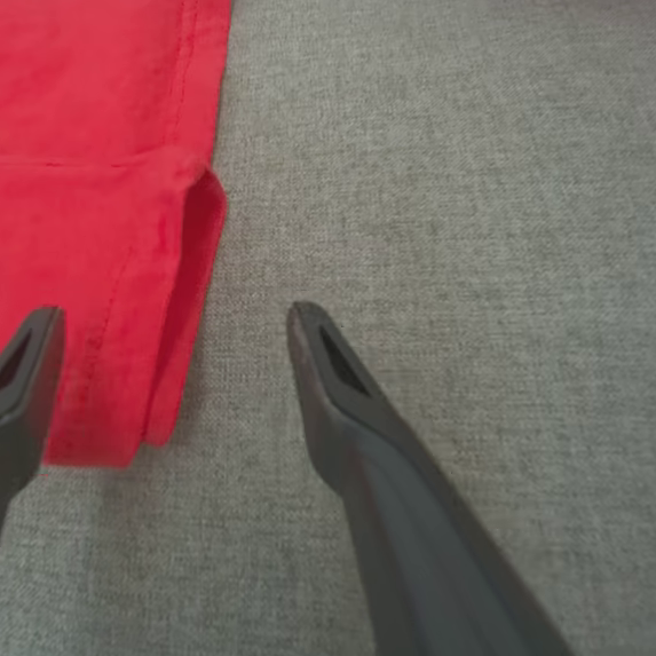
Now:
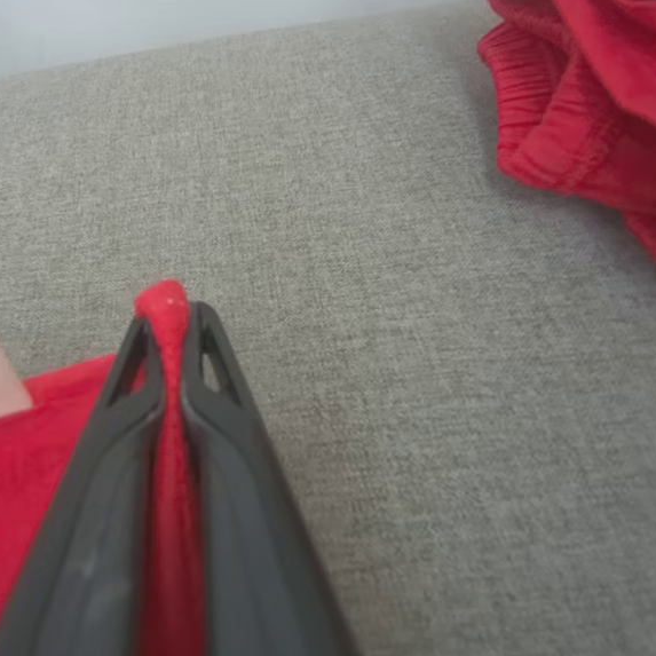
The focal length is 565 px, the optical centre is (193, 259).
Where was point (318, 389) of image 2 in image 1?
[267, 16]
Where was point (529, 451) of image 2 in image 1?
[380, 33]
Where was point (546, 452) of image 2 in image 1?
[390, 33]
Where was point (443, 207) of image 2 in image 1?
out of view
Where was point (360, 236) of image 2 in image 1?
out of view
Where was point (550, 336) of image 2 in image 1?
out of view
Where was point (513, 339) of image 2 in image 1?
out of view
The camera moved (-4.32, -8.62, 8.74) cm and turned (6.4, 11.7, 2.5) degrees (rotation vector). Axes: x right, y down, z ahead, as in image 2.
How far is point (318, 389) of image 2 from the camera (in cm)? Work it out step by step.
Match in image 1: (267, 16)
Lens distortion: small
Without the rotation = (267, 16) rotated by (-6.4, -11.7, -2.5) degrees = (142, 88)
Disparity in y = 88 - 389 = -301 px
Pixels from centre = 88 - 259 = -171 px
Depth = (focal length · move down - pixels from centre · move ahead) / disparity = (565 · (-8.62) - (-171) · 8.74) / (-301) = (-4870.3 - (-1494.54)) / (-301) = -3375.76 / (-301) = 11.2 cm
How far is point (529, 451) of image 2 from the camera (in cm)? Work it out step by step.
Match in image 1: (380, 33)
Lens distortion: small
Without the rotation = (380, 33) rotated by (-6.4, -11.7, -2.5) degrees = (246, 106)
Disparity in y = 106 - 451 = -345 px
Pixels from centre = 106 - 259 = -153 px
Depth = (focal length · move down - pixels from centre · move ahead) / disparity = (565 · (-8.62) - (-153) · 8.74) / (-345) = (-4870.3 - (-1337.22)) / (-345) = -3533.08 / (-345) = 10.2 cm
